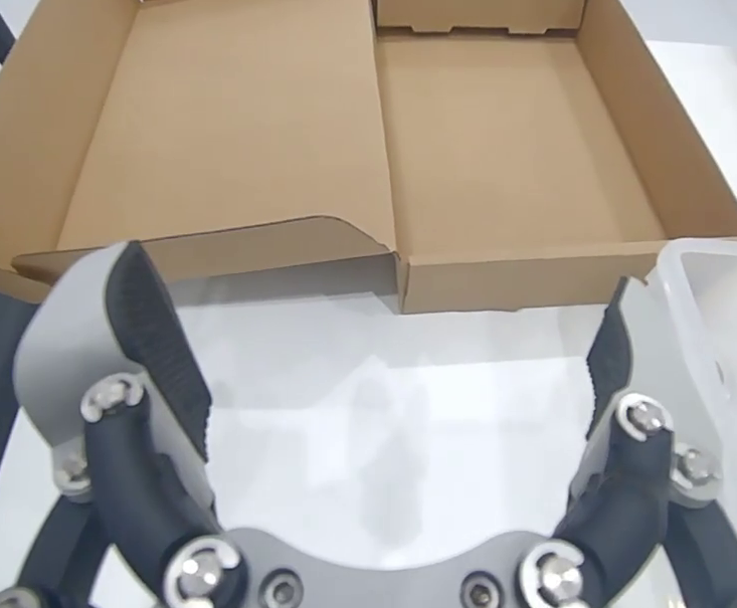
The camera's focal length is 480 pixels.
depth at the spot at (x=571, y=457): 28 cm
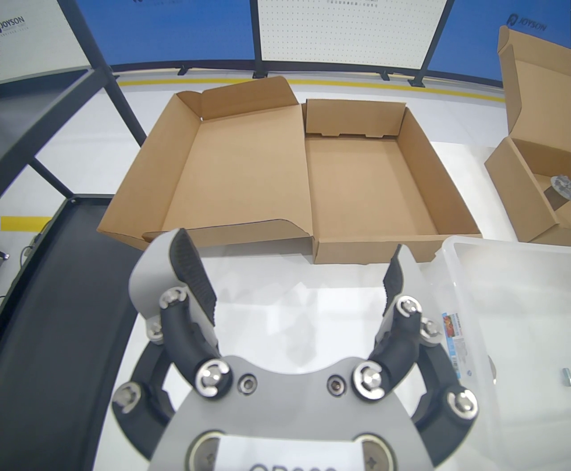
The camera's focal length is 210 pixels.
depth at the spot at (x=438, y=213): 32 cm
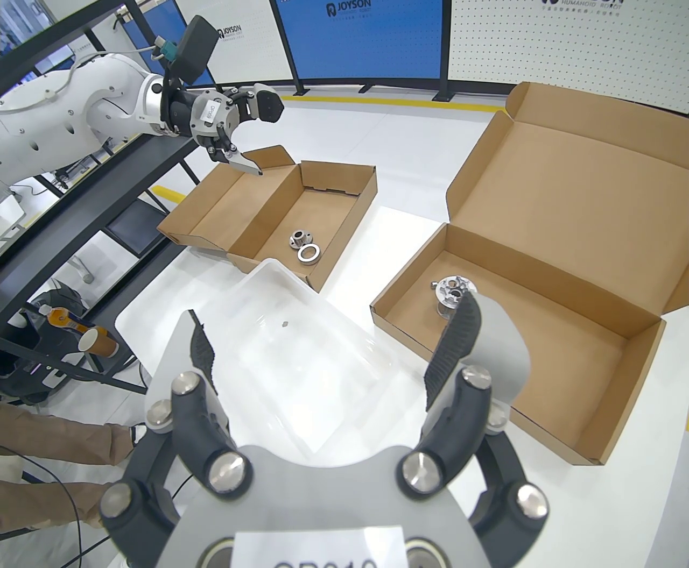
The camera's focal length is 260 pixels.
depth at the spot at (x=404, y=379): 39 cm
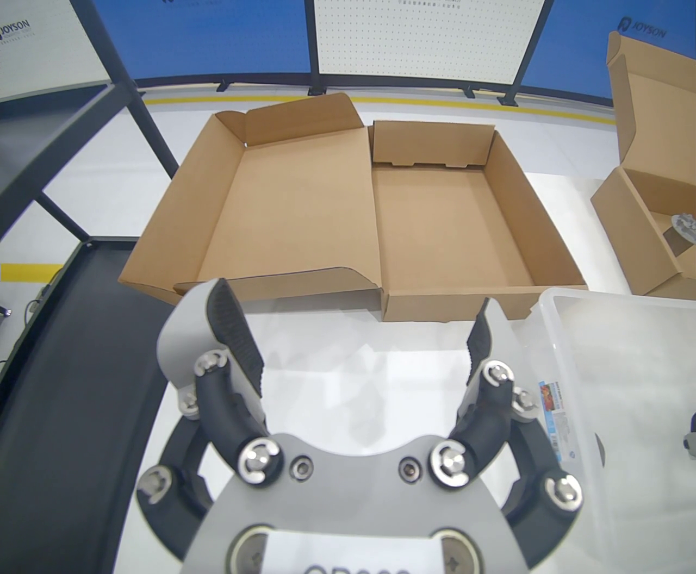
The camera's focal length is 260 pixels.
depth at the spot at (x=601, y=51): 122 cm
